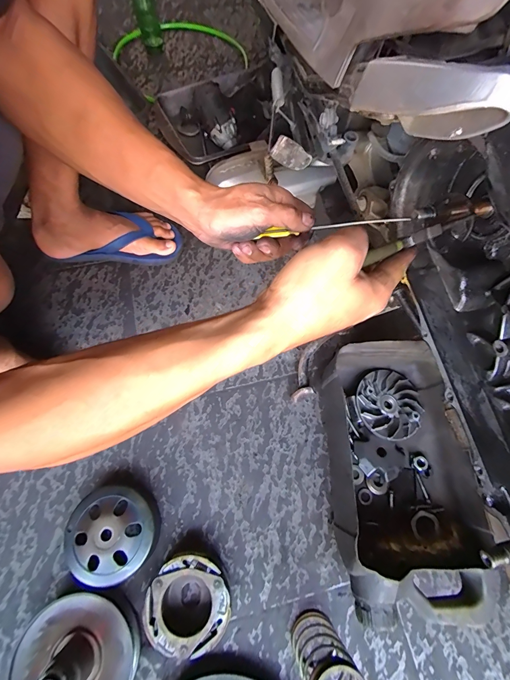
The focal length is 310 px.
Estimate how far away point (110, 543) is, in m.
0.400
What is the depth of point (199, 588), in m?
0.380
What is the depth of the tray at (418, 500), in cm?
43.7
